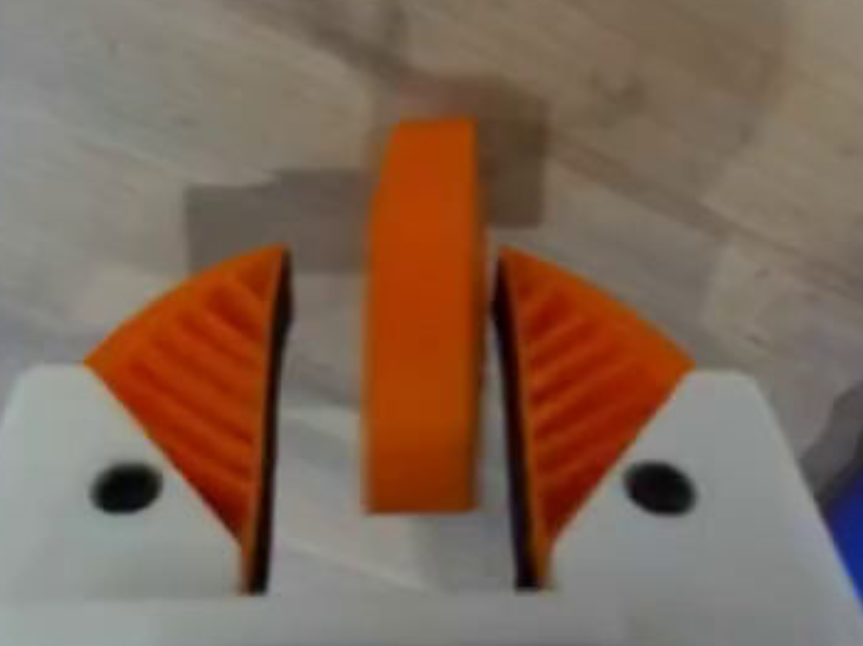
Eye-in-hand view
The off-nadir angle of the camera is 31 deg.
